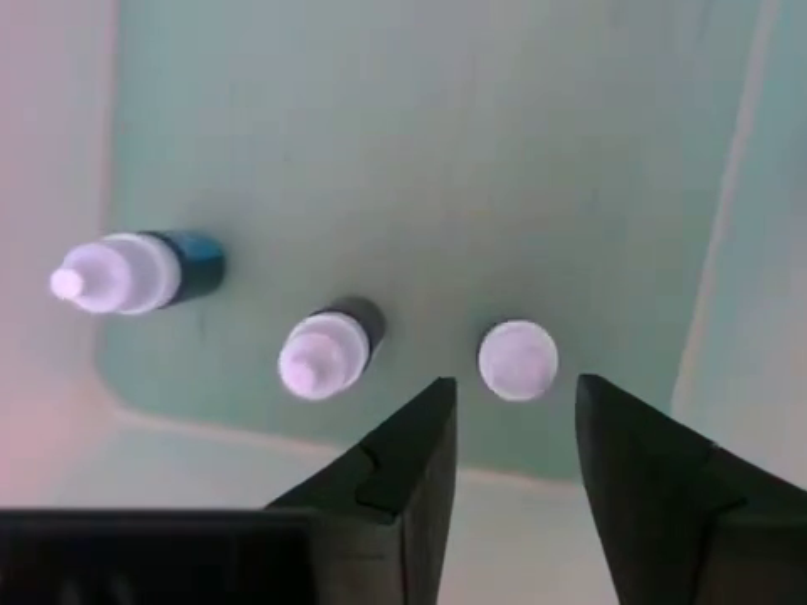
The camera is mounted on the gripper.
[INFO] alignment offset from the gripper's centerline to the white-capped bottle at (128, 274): Left: 8.2 cm, then up: 2.3 cm.
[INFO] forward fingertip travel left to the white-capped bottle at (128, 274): 1.1 cm.
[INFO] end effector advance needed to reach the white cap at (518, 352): 1.3 cm.
